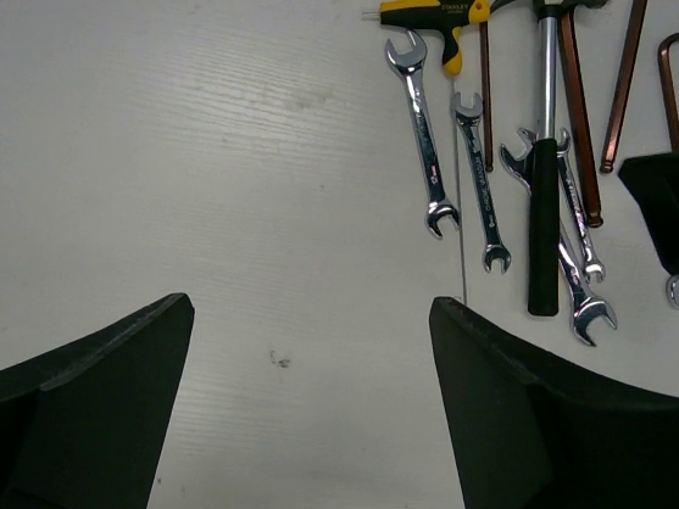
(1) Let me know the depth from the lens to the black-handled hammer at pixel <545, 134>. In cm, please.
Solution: About 34.7 centimeters from the camera.
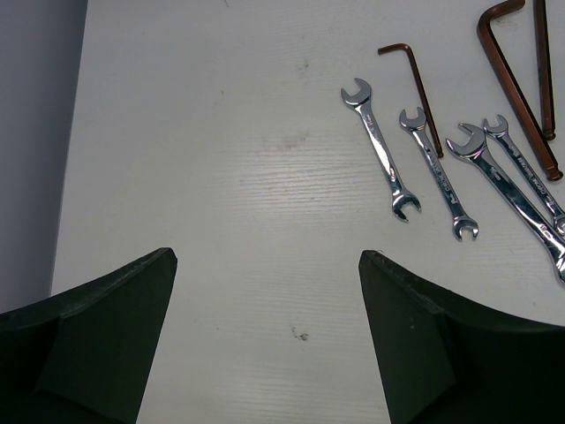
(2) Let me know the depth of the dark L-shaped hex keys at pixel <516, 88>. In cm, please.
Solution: About 30.6 centimeters from the camera.
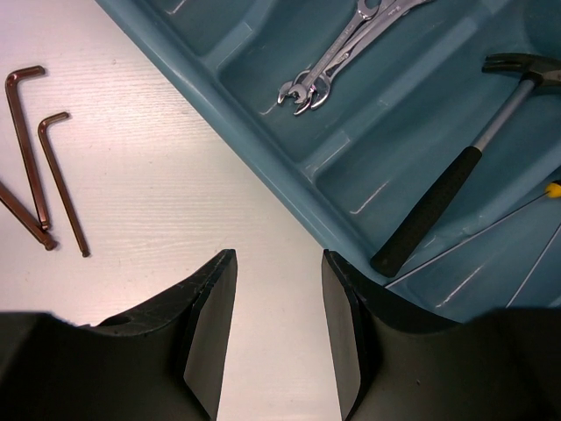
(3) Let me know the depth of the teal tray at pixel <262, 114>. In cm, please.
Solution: About 33.2 centimeters from the camera.
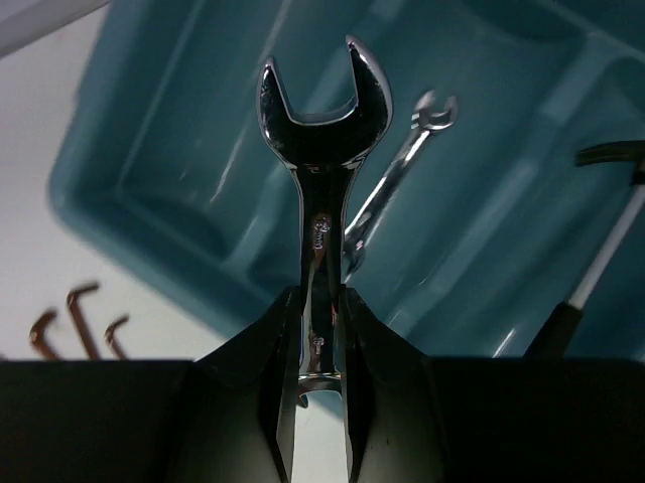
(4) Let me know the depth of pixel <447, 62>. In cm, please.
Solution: About 27.6 centimeters from the camera.
